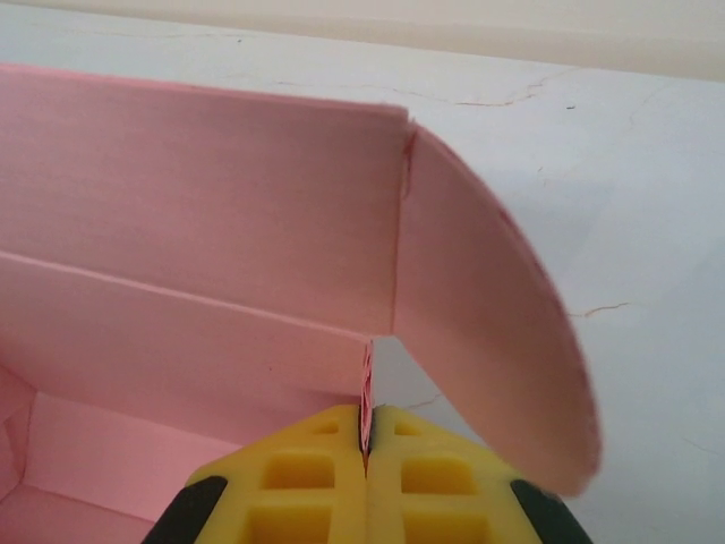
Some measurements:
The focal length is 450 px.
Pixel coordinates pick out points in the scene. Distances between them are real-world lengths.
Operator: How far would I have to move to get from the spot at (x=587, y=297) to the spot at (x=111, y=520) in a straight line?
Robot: 23.0 centimetres.
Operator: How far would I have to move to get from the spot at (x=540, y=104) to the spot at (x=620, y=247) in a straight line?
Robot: 12.7 centimetres.
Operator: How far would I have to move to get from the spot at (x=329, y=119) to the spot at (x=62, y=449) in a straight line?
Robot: 18.6 centimetres.
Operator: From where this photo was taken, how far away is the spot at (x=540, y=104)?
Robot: 31.0 centimetres.
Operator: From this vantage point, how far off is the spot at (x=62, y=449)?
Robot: 17.5 centimetres.
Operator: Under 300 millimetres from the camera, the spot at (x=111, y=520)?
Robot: Yes.
